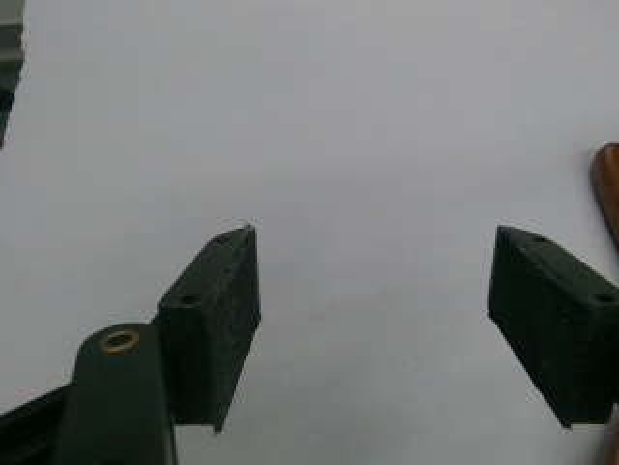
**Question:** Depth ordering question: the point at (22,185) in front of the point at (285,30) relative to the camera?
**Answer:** Yes

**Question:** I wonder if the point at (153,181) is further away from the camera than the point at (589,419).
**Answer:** Yes

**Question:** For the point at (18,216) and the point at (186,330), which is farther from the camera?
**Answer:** The point at (18,216)

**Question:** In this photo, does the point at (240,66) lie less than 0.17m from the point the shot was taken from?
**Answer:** No

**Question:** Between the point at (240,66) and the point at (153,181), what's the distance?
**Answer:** About 0.097m

